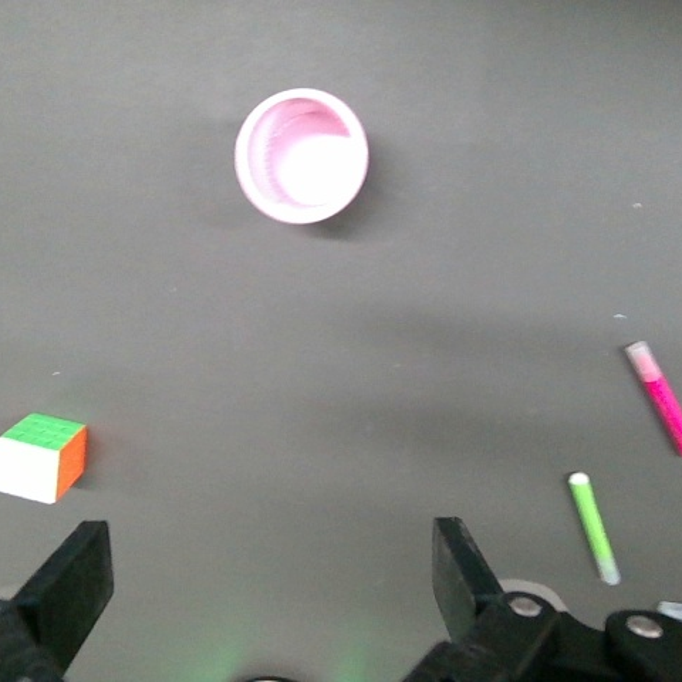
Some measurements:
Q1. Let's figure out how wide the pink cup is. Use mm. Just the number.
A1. 92

